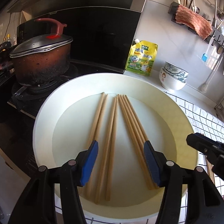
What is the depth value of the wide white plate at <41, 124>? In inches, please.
Its depth is about 5.3 in.

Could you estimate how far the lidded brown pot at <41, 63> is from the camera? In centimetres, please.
Roughly 17.9 cm.

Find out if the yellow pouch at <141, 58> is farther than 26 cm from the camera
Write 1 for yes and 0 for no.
1

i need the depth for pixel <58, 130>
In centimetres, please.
Pixel <58, 130> sits about 18.3 cm away.

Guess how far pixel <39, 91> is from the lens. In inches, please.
That's 9.5 in.

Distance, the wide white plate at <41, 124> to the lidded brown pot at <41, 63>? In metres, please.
It's about 0.142 m.

